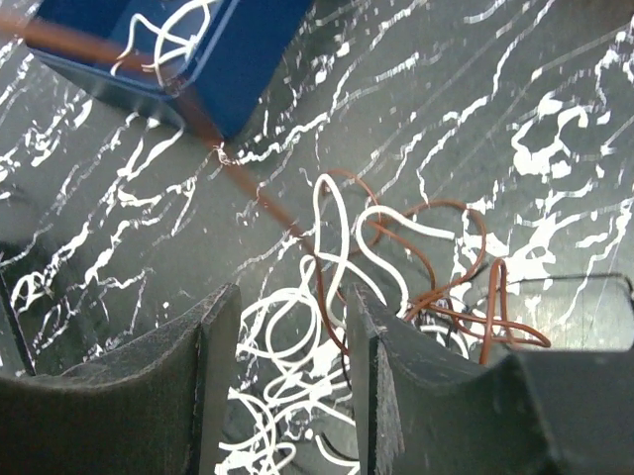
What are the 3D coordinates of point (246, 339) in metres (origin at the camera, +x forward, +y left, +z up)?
(0.239, 0.040, -0.057)

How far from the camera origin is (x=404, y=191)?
0.745 feet

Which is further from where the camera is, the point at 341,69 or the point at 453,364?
the point at 341,69

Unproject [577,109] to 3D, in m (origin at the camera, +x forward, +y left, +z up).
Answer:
(0.204, -0.124, 0.061)

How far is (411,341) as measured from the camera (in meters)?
0.091

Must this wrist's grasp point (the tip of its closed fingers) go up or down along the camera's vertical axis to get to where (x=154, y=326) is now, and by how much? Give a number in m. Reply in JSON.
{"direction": "down", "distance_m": 0.036}

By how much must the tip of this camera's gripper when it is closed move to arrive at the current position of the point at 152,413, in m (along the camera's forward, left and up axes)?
(-0.083, 0.016, -0.008)

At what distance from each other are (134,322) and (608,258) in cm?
26.3

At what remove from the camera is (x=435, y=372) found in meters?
0.070

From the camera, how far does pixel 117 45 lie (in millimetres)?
361

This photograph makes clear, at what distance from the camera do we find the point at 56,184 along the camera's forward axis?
1.139 ft

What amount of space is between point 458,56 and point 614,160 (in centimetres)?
9.7

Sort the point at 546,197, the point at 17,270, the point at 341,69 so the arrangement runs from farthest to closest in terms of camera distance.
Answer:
the point at 17,270, the point at 341,69, the point at 546,197

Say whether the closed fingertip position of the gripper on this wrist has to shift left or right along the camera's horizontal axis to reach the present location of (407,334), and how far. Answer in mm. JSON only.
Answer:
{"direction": "right", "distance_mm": 29}

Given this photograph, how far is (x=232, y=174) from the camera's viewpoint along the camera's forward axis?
0.908 feet

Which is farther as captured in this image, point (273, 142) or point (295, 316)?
point (273, 142)

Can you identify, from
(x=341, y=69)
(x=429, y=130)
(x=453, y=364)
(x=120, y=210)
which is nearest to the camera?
(x=453, y=364)

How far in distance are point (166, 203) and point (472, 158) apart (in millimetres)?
196

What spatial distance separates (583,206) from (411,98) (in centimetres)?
10.4

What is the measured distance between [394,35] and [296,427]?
22.8cm

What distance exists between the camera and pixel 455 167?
220 millimetres

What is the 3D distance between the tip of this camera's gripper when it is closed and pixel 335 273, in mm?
83

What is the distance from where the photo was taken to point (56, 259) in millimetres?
322

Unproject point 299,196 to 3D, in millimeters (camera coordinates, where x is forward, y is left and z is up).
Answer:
(252, 10, 24)

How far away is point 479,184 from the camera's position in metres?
0.212

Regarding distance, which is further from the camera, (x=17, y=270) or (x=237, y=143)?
(x=17, y=270)

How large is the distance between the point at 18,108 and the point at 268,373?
0.371 meters
